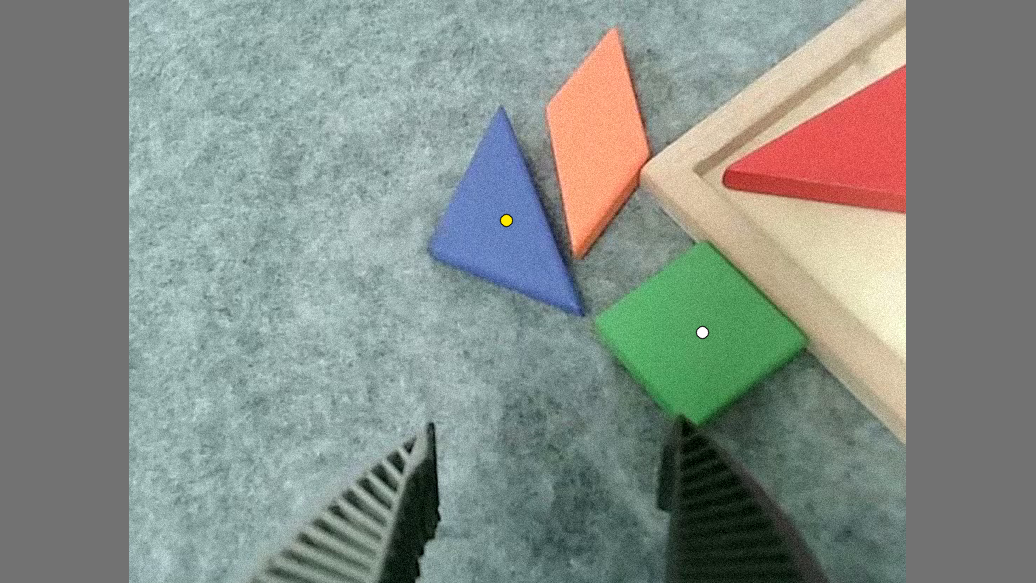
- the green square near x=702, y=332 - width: 0.037 metres
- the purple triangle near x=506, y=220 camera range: 0.173 metres
